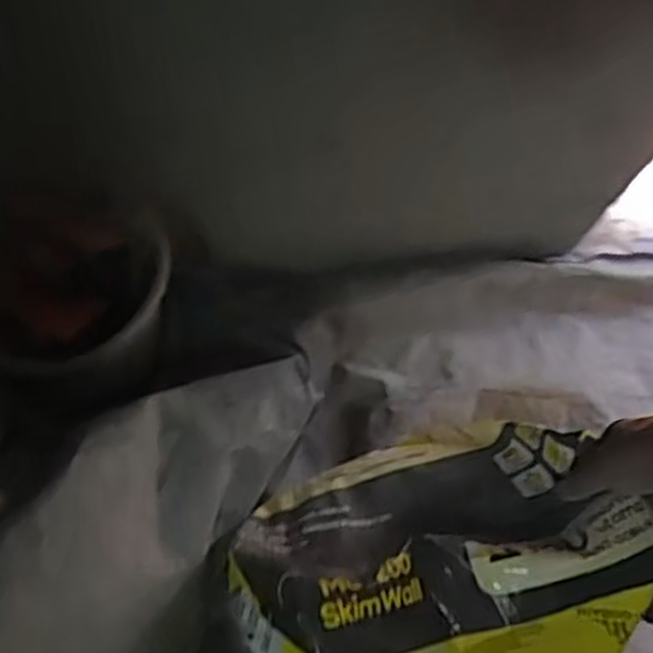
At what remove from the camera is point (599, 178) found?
3.632 feet

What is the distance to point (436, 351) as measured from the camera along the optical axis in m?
1.224

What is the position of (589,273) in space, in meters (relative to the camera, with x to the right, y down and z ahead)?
(0.380, -0.078, 1.259)

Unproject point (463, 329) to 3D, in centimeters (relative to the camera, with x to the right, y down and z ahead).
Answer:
(19.6, 0.4, 122.9)

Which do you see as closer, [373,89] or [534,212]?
[373,89]

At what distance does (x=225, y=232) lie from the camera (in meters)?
1.032

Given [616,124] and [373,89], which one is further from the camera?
[616,124]

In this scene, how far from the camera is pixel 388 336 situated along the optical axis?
1177 millimetres

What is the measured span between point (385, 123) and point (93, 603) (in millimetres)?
617

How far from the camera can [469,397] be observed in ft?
3.784

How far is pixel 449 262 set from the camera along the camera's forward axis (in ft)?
3.956

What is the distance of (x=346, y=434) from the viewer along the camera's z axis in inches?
43.31

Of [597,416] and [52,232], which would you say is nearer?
[52,232]

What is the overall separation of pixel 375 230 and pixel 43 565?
703 mm

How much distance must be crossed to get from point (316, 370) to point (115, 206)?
383 mm

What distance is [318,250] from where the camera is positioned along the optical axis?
3.683ft

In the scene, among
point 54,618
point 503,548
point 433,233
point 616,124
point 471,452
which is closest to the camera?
point 54,618

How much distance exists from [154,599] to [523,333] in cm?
80.7

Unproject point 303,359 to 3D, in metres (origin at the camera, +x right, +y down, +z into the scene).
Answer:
(-0.024, 0.031, 0.753)

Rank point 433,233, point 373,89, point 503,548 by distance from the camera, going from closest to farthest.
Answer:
1. point 503,548
2. point 373,89
3. point 433,233

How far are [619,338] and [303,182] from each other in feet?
1.988

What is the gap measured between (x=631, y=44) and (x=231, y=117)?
0.439 meters

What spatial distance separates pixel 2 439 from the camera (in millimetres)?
982
